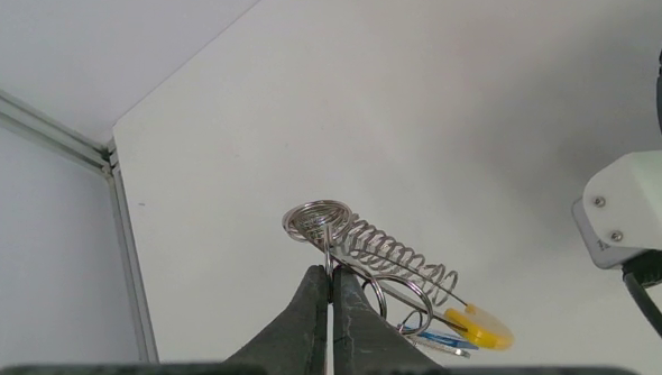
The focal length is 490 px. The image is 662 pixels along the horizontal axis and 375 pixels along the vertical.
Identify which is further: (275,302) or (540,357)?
(275,302)

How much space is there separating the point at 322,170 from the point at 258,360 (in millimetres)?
448

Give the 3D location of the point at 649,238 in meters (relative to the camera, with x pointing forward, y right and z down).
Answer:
(0.222, 0.149, 0.024)

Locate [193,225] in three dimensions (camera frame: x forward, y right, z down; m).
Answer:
(0.579, -0.164, 0.045)

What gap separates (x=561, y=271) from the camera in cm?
36.6

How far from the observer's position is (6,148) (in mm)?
631

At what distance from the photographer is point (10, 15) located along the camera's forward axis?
59.0 cm

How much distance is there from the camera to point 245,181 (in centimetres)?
56.7

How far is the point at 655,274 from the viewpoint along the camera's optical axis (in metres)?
0.226

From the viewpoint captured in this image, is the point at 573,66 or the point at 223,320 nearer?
the point at 573,66

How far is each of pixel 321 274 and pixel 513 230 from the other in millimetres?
303

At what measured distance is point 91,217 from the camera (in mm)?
688

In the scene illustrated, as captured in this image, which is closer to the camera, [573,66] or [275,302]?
[573,66]

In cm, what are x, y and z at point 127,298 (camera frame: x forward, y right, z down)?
(63.8, -27.1, 14.7)

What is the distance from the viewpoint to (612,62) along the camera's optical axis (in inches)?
16.36

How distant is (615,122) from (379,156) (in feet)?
0.686

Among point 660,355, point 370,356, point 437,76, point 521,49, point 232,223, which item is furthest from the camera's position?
point 232,223

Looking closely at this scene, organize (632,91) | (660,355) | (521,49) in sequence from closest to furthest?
1. (660,355)
2. (632,91)
3. (521,49)

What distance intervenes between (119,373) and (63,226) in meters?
0.683

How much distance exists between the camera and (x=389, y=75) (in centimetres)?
52.9

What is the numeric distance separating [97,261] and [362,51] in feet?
1.431

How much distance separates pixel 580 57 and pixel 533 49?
0.142ft

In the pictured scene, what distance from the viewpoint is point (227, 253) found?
1.762 feet
